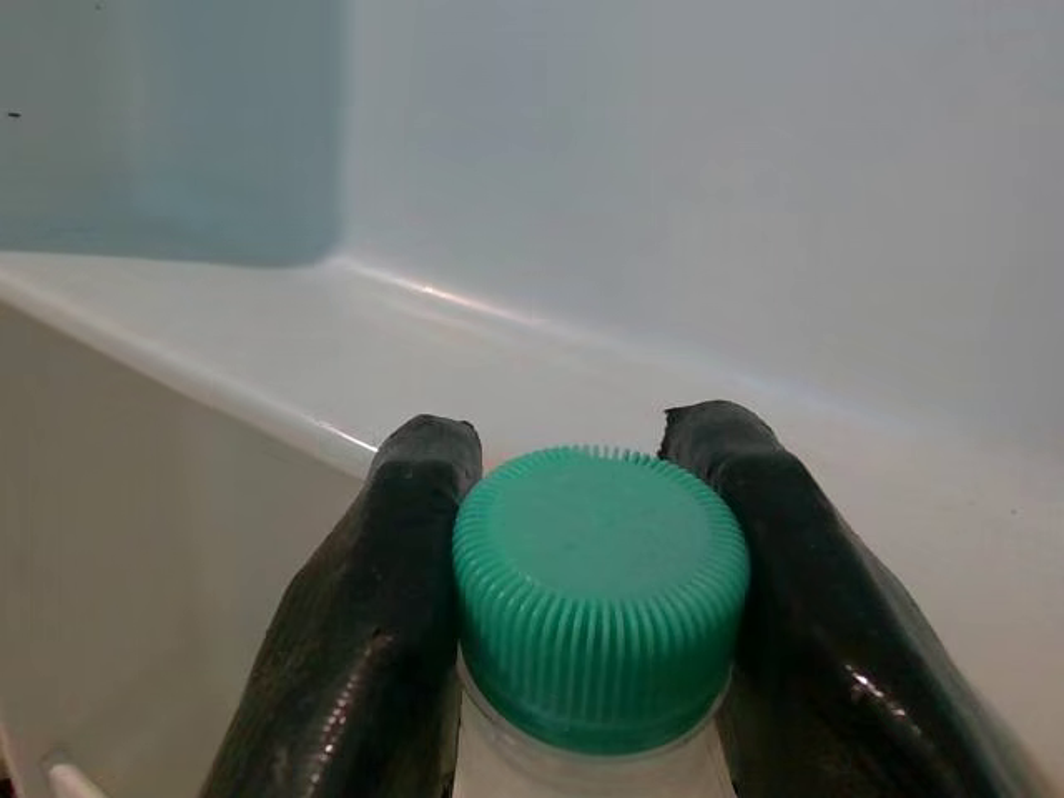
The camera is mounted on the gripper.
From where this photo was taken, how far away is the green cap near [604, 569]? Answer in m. Close to 0.065 m.
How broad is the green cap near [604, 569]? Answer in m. The green cap near [604, 569]: about 0.027 m.
